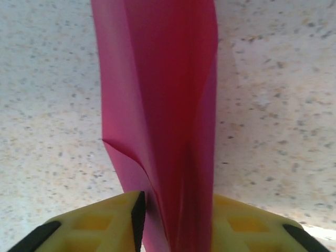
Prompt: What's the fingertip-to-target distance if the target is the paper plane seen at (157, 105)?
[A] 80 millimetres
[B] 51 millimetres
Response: [B]

